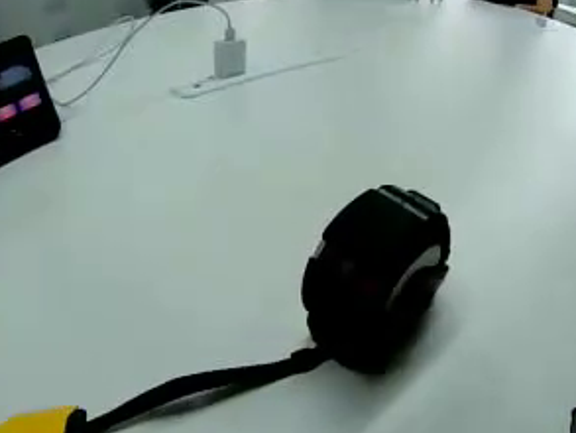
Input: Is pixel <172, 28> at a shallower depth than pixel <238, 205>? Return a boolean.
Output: False
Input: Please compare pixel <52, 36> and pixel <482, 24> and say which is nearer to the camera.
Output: pixel <52, 36>
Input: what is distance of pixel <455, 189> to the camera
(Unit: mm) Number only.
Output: 360
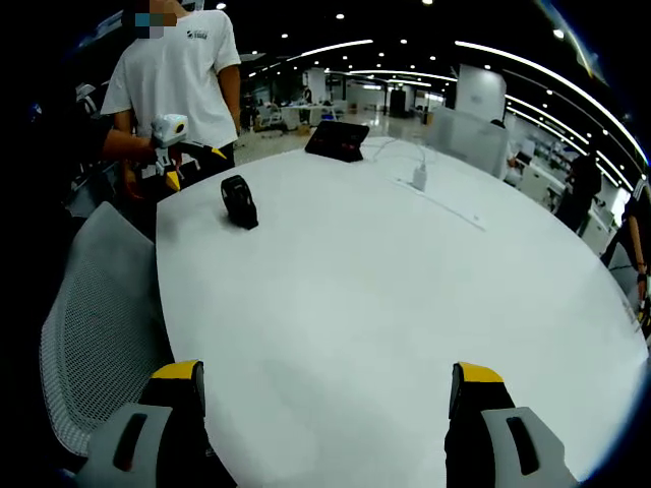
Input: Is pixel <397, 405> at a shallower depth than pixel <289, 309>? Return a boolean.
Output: True
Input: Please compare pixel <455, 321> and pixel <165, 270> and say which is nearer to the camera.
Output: pixel <455, 321>
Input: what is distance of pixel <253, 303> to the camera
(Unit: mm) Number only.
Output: 259
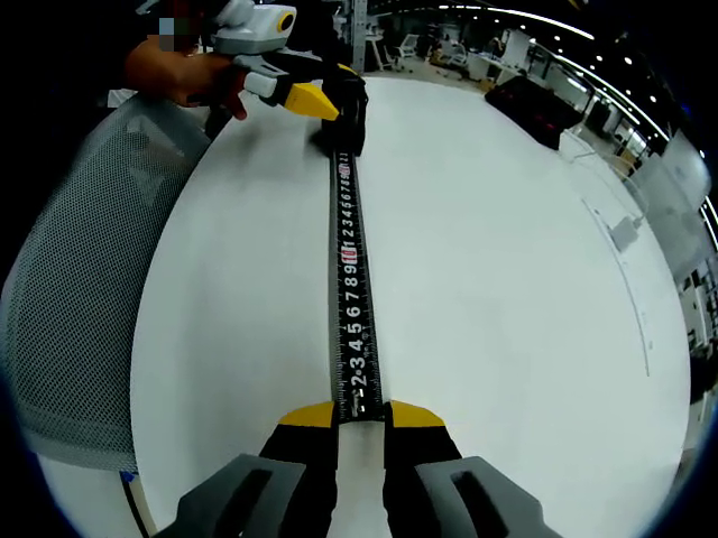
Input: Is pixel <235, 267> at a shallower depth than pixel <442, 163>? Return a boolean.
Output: True
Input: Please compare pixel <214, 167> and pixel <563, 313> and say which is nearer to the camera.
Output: pixel <563, 313>
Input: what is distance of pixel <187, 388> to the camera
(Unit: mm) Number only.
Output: 123
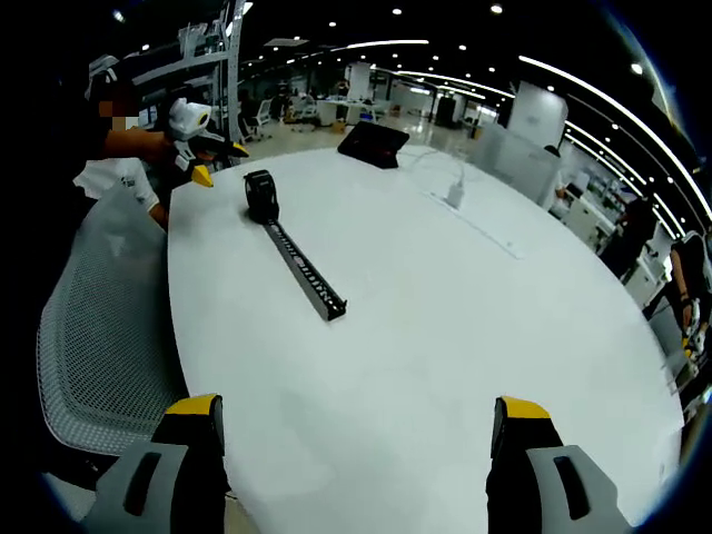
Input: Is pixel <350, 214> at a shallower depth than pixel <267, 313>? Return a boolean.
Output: False
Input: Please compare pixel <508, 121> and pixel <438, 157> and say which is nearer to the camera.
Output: pixel <438, 157>
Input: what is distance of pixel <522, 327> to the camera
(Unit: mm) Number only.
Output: 279
